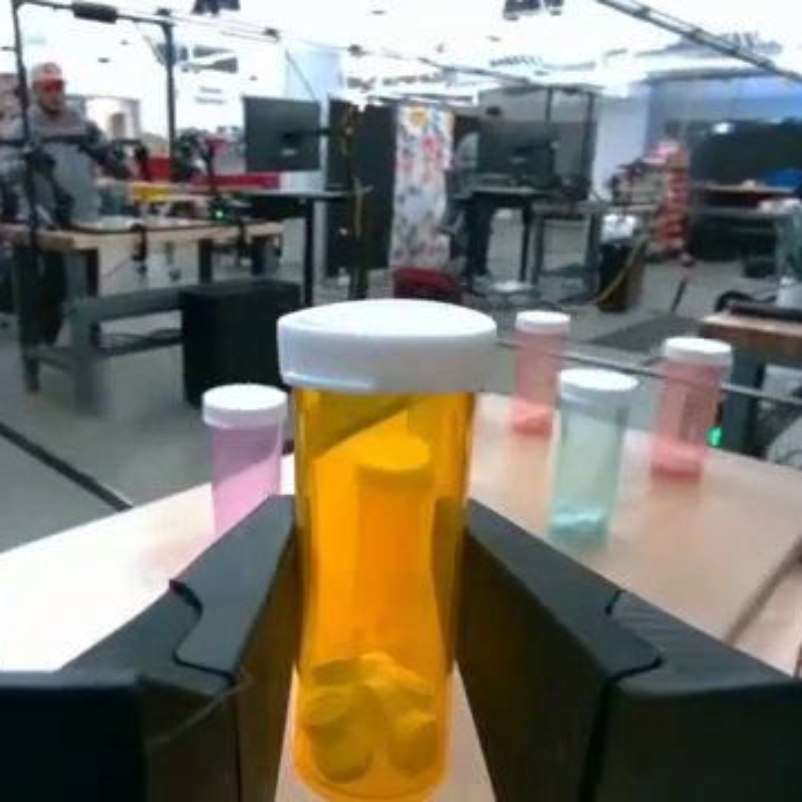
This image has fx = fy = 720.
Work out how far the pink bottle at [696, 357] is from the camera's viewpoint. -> 315 millimeters.
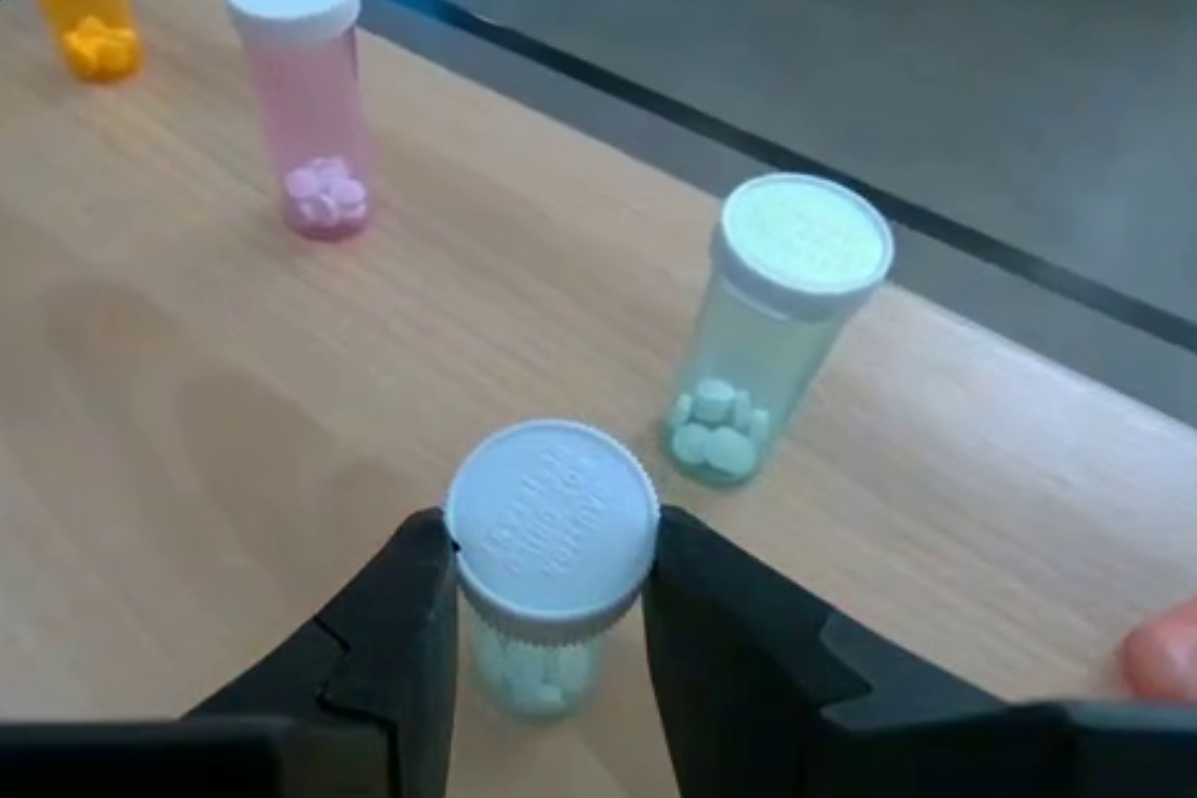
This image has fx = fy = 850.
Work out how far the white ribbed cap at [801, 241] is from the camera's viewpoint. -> 129 millimeters.
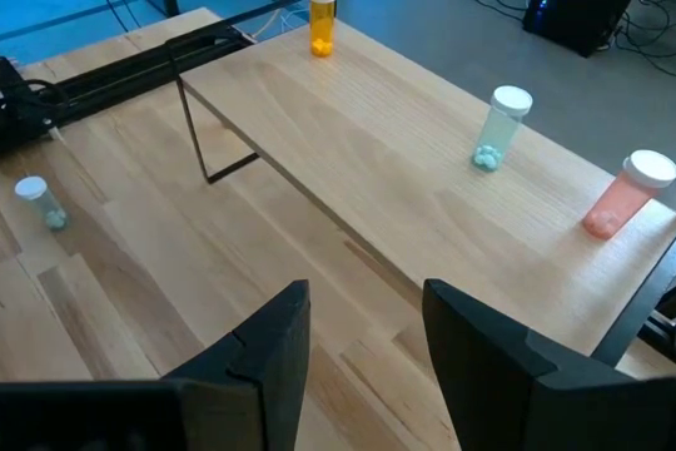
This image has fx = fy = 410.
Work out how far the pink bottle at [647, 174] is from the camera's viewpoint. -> 241 millimeters.
